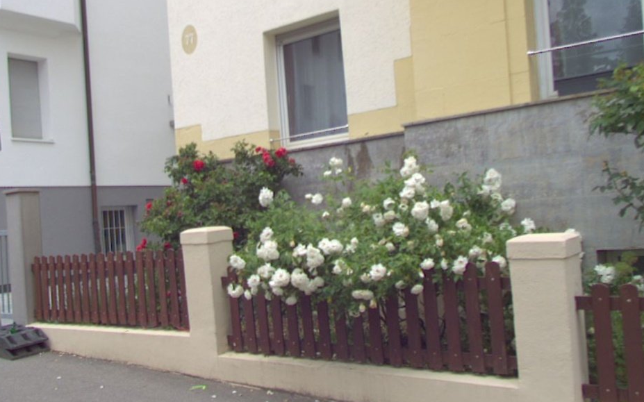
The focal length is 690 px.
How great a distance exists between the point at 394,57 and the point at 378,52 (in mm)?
226

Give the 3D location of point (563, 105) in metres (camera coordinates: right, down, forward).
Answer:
(1.90, -0.74, 5.89)

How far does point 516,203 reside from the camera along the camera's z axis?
5836 millimetres

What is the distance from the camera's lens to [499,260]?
430cm

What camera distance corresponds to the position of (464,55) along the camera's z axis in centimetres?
640

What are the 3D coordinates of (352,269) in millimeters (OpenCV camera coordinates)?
(180, 415, 4371)

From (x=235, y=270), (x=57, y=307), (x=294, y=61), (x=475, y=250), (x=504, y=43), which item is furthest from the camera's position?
(x=294, y=61)

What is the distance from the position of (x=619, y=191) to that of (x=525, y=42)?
143 cm

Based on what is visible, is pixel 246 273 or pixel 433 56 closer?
pixel 246 273

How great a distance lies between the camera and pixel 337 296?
4.59 m

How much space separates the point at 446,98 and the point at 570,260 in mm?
2833

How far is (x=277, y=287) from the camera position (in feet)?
16.5

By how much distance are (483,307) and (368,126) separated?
2.85 meters

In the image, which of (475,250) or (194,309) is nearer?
(475,250)

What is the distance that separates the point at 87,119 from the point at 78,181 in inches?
48.5

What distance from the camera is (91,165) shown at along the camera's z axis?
1328cm

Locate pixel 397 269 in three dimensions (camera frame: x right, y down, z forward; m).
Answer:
(0.44, 0.40, 4.26)

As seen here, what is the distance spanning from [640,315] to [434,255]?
1.12m

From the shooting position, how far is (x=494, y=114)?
20.3 feet

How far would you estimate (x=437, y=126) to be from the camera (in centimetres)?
649

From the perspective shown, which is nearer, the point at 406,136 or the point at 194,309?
the point at 406,136

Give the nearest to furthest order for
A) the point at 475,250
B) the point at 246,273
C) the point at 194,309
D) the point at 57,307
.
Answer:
the point at 475,250 → the point at 246,273 → the point at 57,307 → the point at 194,309

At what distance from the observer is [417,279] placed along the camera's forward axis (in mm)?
4435
